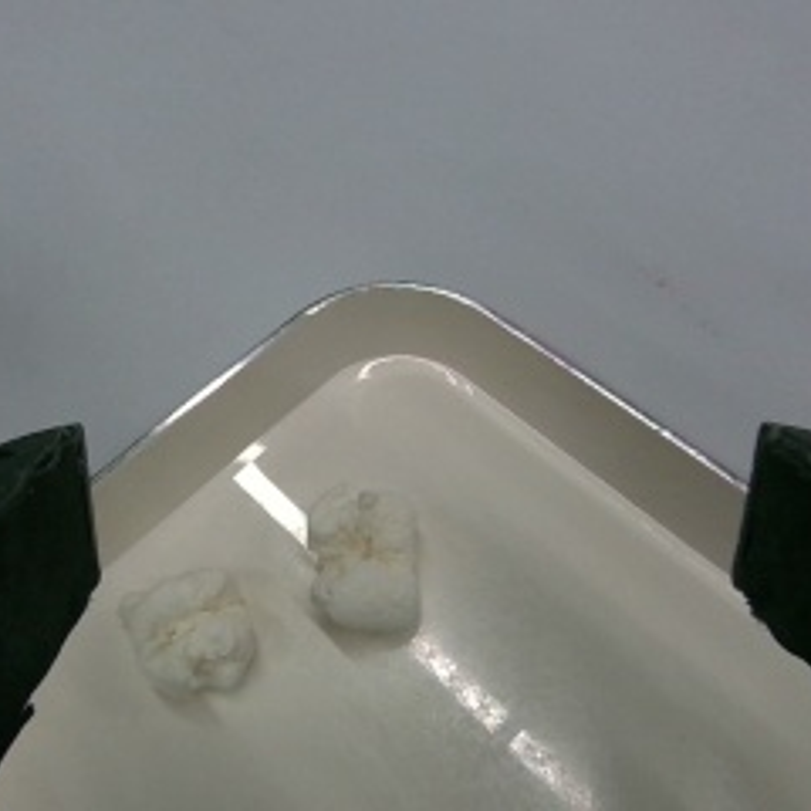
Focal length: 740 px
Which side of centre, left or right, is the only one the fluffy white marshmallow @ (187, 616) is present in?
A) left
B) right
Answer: A
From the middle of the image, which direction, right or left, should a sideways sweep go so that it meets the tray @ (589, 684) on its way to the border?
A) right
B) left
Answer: A
